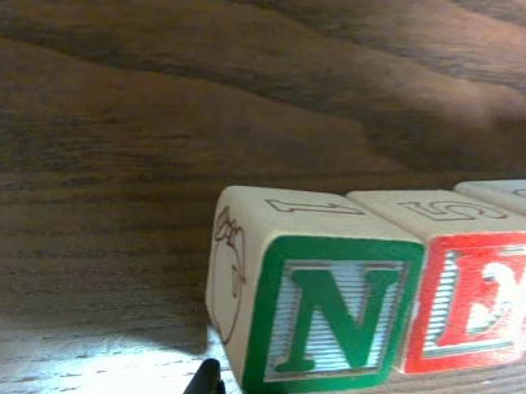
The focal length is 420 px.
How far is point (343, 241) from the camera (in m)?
0.07
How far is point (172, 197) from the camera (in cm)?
8.8
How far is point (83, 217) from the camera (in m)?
0.09
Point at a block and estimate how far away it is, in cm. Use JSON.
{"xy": [315, 268], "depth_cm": 6.8}
